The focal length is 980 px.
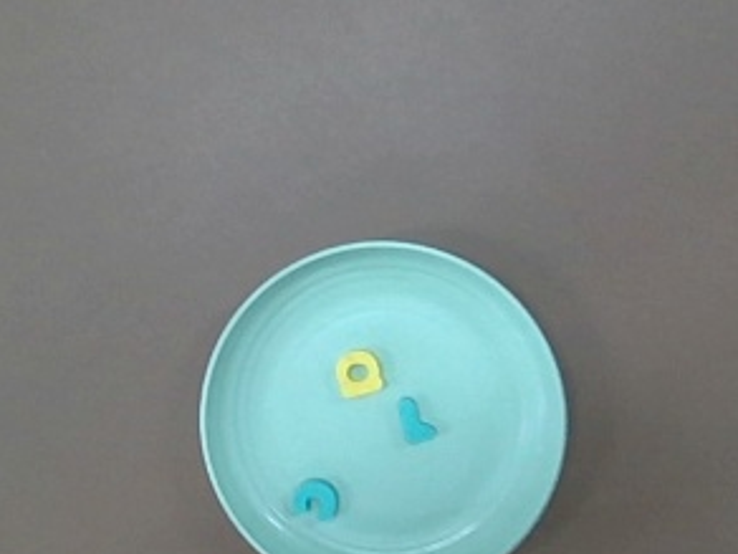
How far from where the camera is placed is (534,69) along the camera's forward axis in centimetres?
53.2

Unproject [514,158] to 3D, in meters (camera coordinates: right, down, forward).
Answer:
(0.080, -0.065, 0.536)

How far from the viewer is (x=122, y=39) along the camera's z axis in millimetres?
546

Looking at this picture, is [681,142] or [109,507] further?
[109,507]

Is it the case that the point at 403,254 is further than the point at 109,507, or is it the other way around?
the point at 109,507

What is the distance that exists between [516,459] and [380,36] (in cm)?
24.3

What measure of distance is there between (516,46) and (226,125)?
0.541ft

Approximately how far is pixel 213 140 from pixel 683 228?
0.865 ft

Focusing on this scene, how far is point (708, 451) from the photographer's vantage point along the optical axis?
0.54 meters

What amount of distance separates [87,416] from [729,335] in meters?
0.36

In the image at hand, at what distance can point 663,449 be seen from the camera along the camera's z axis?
543 millimetres

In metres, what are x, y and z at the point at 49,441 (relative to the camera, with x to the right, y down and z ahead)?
(-0.183, 0.094, 0.566)

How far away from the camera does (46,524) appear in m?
0.57

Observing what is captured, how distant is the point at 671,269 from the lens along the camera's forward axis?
21.06 inches

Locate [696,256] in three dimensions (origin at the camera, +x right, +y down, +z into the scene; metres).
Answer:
(0.181, -0.011, 0.533)

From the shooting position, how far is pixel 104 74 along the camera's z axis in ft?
1.80

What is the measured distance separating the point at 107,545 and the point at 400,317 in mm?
216

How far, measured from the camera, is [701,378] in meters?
0.54

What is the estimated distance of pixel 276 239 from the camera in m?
0.55

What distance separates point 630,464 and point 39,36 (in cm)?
40.7
